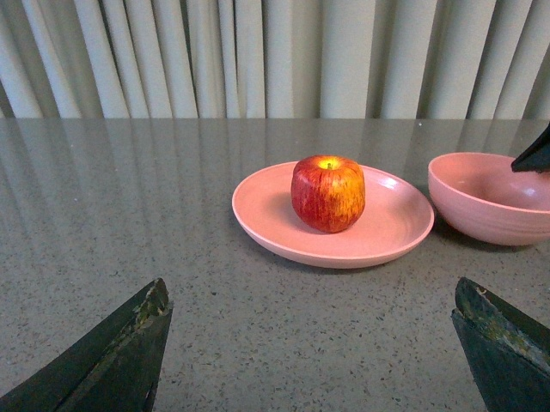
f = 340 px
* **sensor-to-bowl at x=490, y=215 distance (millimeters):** 285
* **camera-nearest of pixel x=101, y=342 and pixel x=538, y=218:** pixel x=101, y=342
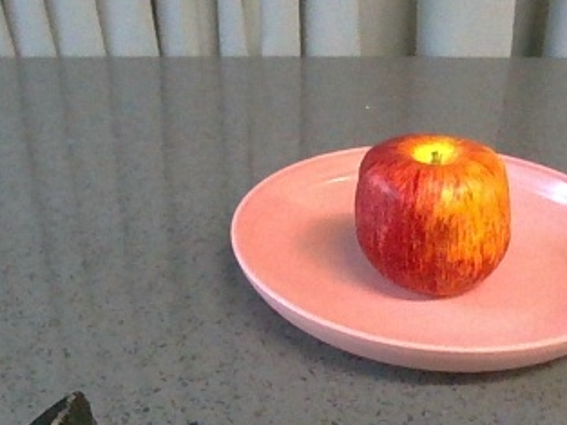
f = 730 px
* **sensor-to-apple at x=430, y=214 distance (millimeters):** 297
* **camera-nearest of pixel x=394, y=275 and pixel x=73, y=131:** pixel x=394, y=275
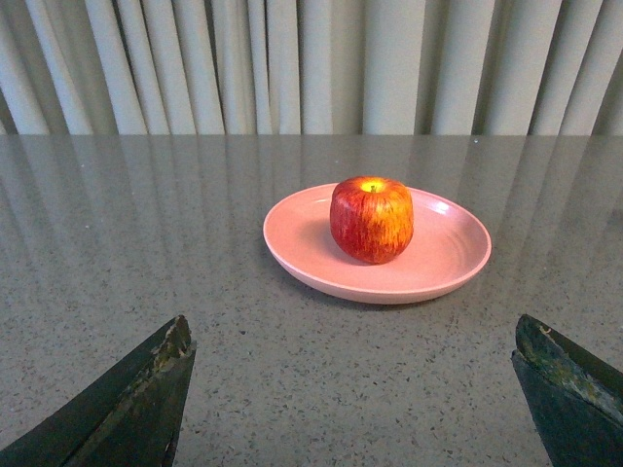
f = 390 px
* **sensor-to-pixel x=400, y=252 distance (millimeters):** 328
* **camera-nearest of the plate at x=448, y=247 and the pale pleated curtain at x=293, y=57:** plate
